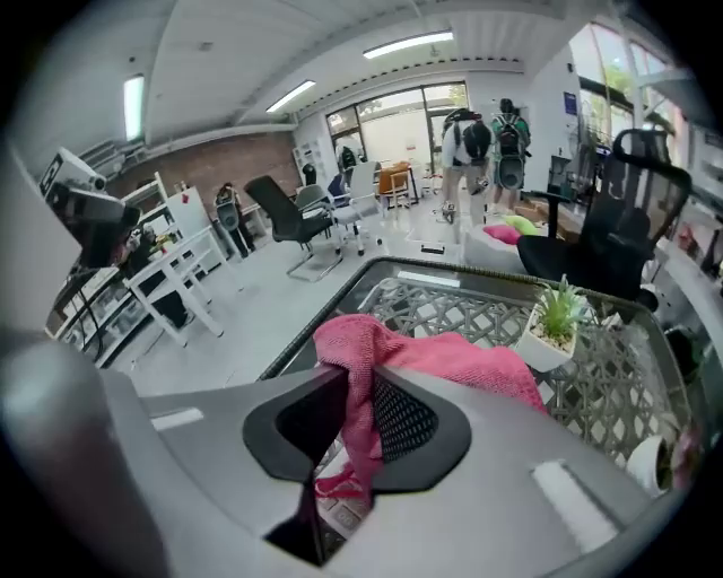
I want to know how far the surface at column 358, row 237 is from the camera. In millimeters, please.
The camera is 1846 mm from the surface at column 358, row 237.

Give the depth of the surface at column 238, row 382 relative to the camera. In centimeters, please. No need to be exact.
Looks like 86 cm.

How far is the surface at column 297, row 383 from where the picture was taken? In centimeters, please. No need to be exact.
Looks like 7 cm.

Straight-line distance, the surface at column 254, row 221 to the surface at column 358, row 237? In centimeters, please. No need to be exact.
Looks like 304 cm.

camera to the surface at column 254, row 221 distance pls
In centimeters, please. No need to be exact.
Around 342 cm.

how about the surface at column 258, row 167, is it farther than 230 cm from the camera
Yes.

